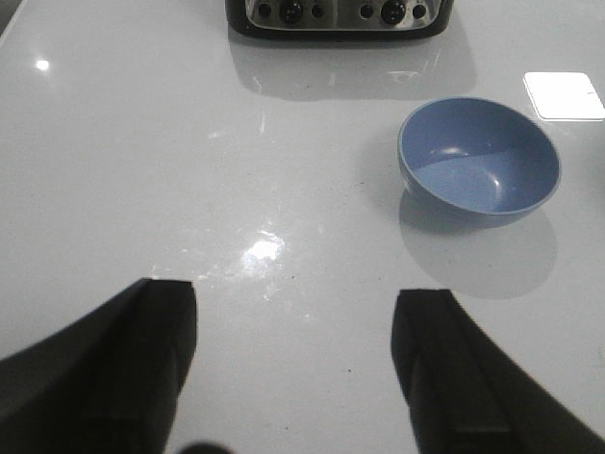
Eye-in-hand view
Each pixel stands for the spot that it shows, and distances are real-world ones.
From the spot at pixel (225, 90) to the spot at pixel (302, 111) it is 0.091 m.
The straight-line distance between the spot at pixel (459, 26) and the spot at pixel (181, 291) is 0.603 m.
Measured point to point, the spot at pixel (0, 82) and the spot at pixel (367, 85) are 0.411 m apart.
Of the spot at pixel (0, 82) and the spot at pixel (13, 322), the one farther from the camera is the spot at pixel (0, 82).
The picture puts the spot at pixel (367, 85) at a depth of 0.531 m.
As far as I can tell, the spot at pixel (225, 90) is 0.522 m from the camera.
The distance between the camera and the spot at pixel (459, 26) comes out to 0.597 m.
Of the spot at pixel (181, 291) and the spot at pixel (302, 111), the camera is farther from the spot at pixel (302, 111).
